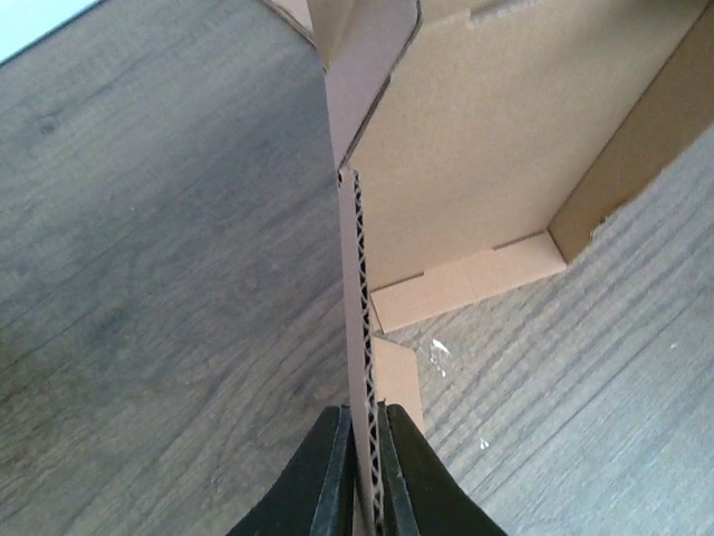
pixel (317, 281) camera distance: 30.1 cm
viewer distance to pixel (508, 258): 29.0 cm
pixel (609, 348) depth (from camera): 27.1 cm
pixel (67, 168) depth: 35.1 cm
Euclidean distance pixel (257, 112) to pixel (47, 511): 31.0 cm
